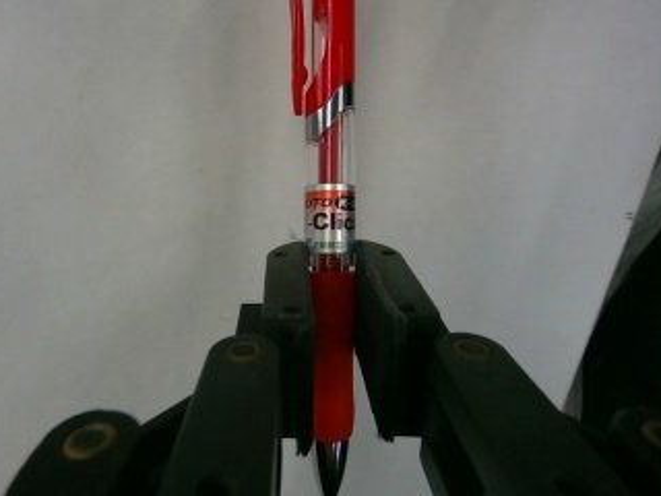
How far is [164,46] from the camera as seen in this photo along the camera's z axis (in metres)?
0.144

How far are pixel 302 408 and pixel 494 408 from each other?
29 mm

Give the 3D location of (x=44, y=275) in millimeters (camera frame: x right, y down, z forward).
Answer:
(-89, 9, 132)

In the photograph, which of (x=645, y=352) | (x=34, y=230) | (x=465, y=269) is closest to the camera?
(x=34, y=230)

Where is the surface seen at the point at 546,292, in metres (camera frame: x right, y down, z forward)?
(0.074, 0.015, 0.160)

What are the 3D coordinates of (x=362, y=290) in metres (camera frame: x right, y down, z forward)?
(0.006, 0.008, 0.091)

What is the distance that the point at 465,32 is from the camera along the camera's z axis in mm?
162

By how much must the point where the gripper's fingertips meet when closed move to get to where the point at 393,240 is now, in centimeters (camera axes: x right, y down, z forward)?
(2.1, -1.0, 3.8)

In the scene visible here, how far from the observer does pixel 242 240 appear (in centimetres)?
14.3

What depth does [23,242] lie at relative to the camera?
0.431 feet

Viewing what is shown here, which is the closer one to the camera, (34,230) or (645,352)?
(34,230)

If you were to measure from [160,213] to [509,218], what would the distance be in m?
0.117

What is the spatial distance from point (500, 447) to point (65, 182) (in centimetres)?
14.0

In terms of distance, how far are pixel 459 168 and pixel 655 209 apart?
0.222 meters

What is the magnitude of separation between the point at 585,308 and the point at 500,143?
0.064 metres

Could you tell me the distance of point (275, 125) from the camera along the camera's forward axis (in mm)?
148

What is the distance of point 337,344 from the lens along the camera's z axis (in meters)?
0.092

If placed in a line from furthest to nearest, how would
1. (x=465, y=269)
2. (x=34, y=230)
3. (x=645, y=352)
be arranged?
(x=645, y=352)
(x=465, y=269)
(x=34, y=230)

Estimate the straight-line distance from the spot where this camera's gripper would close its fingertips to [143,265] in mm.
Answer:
64

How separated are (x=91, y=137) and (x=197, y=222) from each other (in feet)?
0.142

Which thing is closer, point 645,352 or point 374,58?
point 374,58

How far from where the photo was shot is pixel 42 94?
136 mm

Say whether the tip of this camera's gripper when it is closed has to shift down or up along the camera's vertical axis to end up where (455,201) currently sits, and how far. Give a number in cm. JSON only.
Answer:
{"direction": "up", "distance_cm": 2.3}

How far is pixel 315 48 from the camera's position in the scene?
9.0 centimetres

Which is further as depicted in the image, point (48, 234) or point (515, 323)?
point (515, 323)

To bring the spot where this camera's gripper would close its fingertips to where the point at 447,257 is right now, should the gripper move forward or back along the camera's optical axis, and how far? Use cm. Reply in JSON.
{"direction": "forward", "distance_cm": 4.1}

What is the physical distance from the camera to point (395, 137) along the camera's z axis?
0.155 metres
